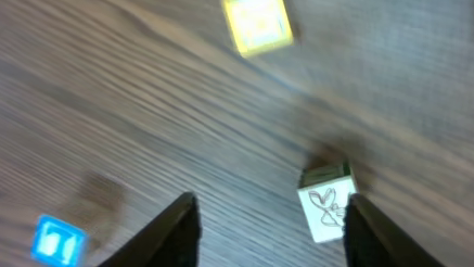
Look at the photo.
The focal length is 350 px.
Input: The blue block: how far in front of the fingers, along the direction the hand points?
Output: 8.3 centimeters
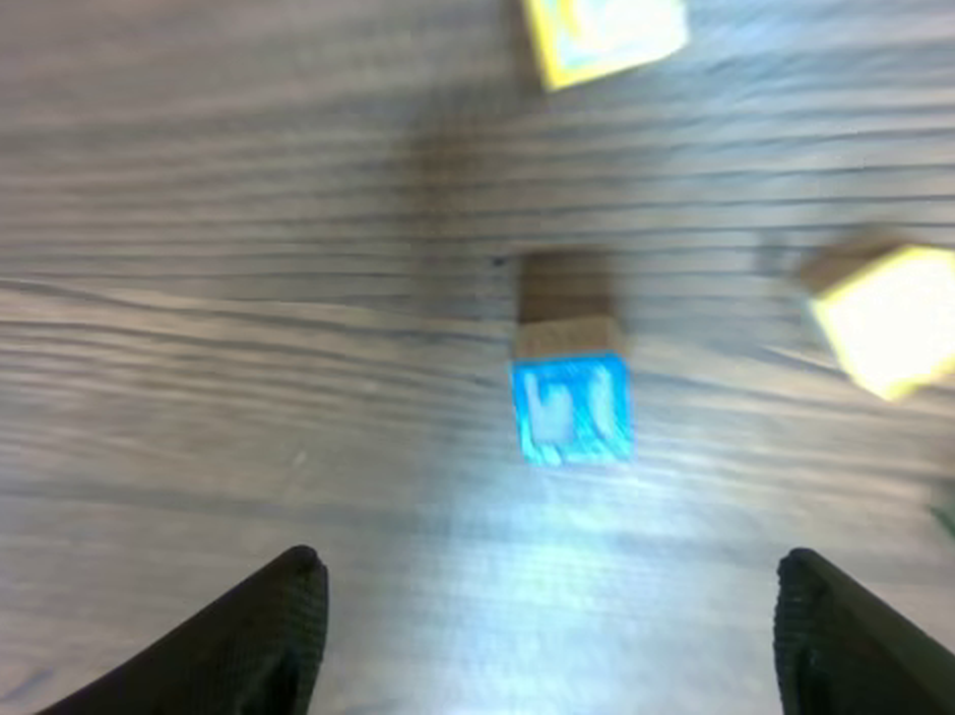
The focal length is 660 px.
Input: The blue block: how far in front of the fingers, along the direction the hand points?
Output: 7.3 centimeters
